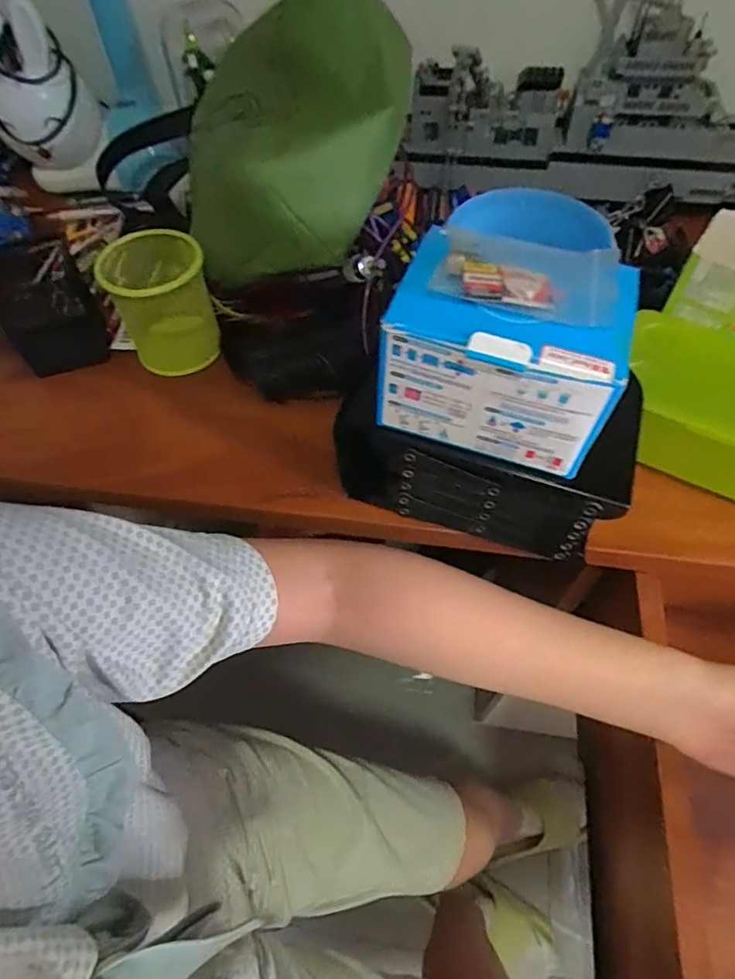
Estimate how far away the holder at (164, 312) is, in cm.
51.7
